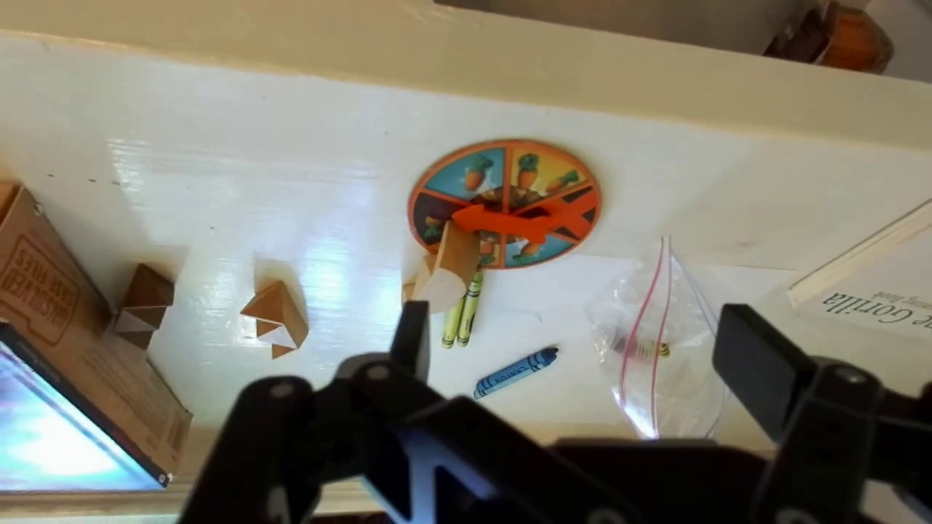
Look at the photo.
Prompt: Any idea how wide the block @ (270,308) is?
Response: Best guess: 0.027 metres.

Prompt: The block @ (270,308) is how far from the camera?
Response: Close to 0.304 metres.

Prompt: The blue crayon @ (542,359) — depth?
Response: Maybe 0.402 metres.

